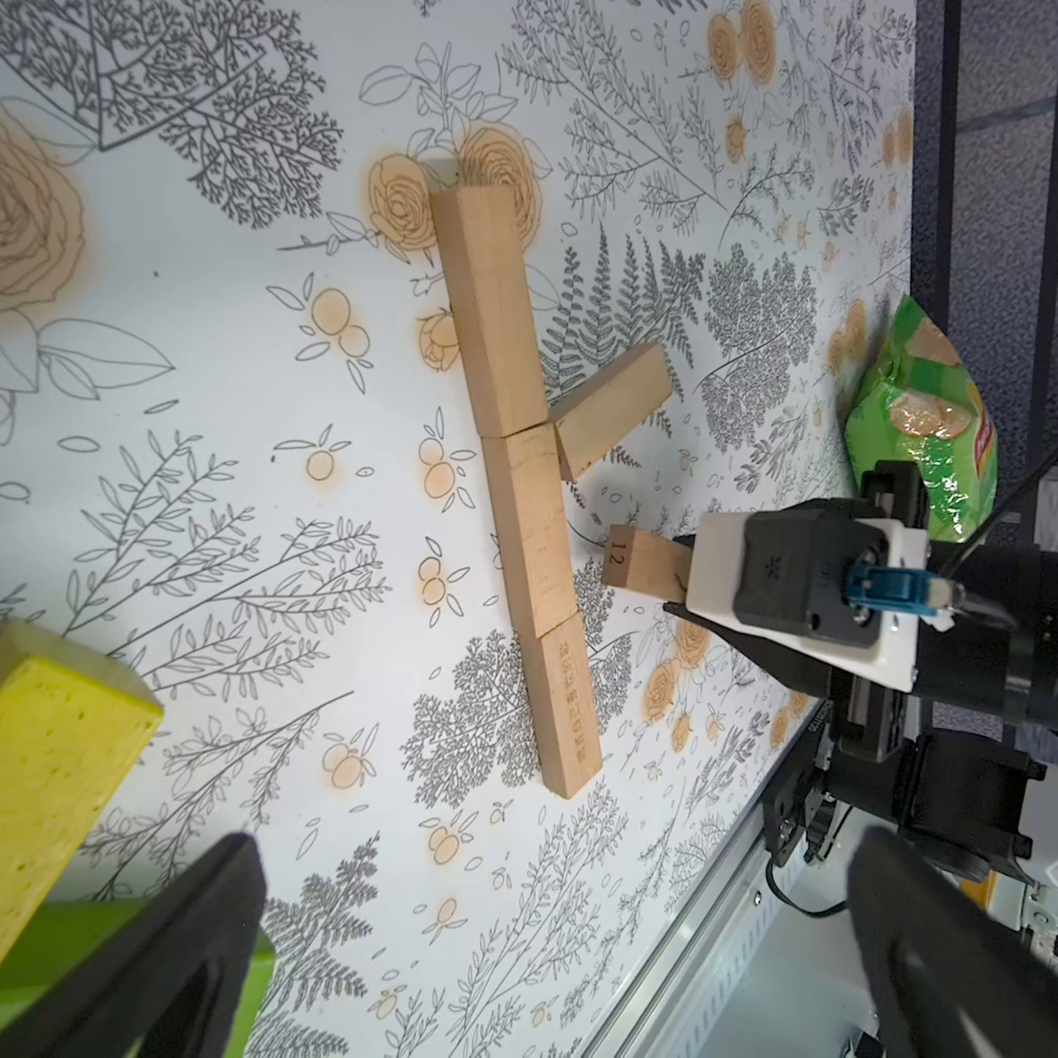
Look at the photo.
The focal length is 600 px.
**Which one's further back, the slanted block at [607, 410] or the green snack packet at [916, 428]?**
green snack packet

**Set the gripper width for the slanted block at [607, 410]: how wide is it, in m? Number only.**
0.029

